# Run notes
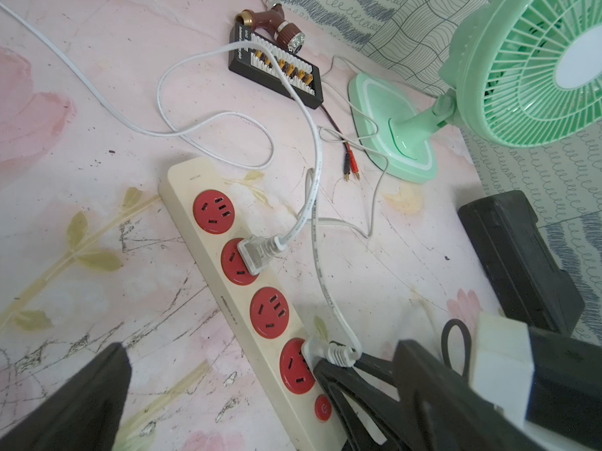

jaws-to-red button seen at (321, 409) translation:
4.7 cm to the right, then 15.0 cm down, then 6.4 cm forward
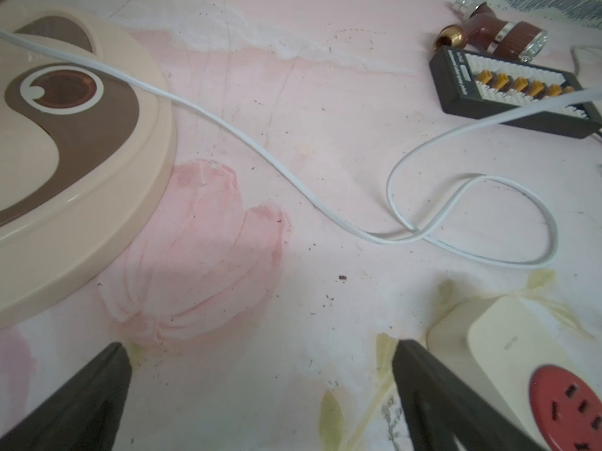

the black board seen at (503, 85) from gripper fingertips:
30.9 cm
